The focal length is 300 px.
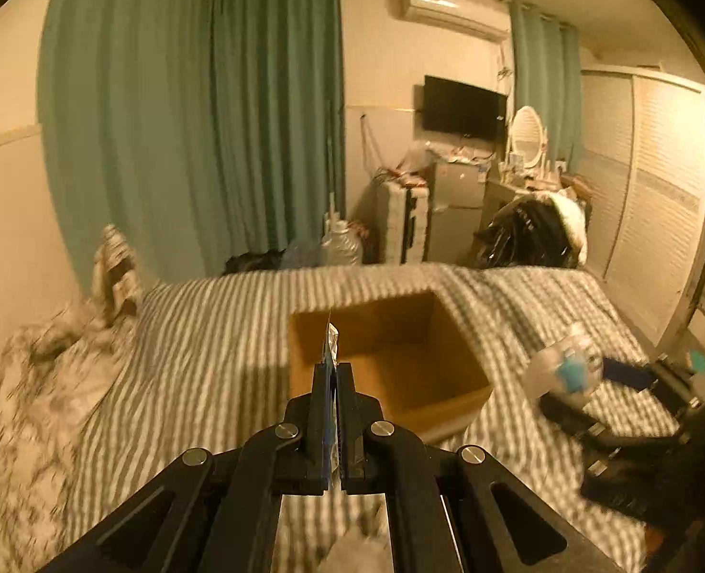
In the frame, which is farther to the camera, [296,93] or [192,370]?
[296,93]

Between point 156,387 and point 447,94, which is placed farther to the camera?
point 447,94

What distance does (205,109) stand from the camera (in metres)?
1.532

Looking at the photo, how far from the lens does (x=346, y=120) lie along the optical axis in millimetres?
1880

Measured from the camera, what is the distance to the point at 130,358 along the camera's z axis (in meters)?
0.417

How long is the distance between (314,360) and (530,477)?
361mm

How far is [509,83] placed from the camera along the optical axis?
1.752 meters

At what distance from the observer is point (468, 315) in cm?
52.7

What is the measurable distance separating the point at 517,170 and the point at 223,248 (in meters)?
2.368

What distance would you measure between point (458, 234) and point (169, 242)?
178.3 cm

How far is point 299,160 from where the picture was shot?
2.012 m

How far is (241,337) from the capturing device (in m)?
0.487

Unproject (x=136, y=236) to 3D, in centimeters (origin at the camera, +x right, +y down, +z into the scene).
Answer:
(-81.0, -19.8, 88.5)

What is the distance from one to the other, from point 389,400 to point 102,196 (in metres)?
1.004

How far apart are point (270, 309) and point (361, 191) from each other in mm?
1787

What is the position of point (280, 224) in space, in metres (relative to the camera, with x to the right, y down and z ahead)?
(-0.555, -0.486, 2.215)

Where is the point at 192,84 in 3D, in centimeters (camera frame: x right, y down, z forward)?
(-91.6, -122.3, 125.6)

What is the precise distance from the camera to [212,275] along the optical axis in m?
1.739

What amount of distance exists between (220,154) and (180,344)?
1.850 metres

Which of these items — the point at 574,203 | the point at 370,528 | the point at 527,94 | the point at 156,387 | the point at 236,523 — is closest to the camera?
the point at 236,523

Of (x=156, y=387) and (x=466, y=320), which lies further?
(x=466, y=320)

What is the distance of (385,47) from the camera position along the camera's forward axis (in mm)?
1610

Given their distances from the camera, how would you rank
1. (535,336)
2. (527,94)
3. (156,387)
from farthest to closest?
(527,94), (535,336), (156,387)
